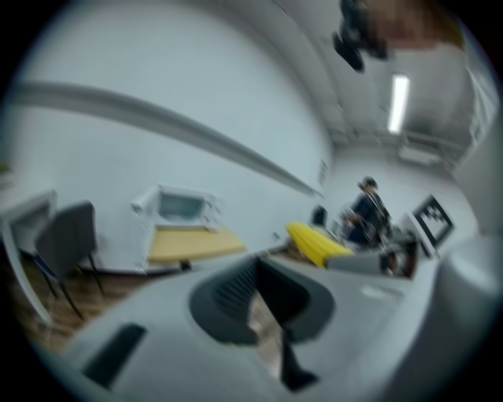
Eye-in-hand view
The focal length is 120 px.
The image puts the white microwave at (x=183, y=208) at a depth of 35 inches.
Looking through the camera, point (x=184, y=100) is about 26 inches away.
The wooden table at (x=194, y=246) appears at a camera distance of 22 inches.
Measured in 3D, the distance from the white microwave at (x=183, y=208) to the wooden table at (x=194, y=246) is 18 inches.
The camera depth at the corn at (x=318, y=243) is 6 inches.
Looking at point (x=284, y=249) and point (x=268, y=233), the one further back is point (x=284, y=249).
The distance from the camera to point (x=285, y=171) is 66 inches.
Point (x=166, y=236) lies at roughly 22 inches from the camera.
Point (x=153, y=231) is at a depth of 20 inches.
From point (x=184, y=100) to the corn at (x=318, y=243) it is 44 inches.
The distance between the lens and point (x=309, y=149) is 80 inches.
